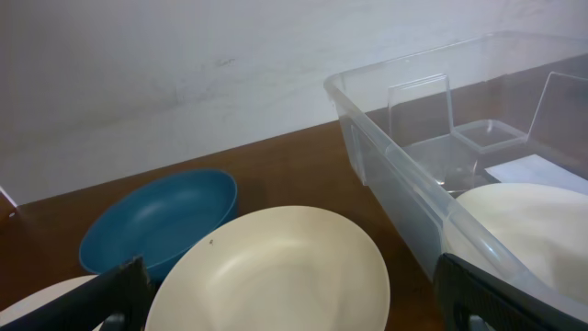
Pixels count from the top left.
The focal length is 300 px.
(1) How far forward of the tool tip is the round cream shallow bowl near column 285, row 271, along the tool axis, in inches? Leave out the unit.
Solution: 6.4
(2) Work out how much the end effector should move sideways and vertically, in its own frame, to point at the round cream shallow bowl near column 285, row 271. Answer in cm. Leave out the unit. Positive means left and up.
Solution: +1.0, -16.5
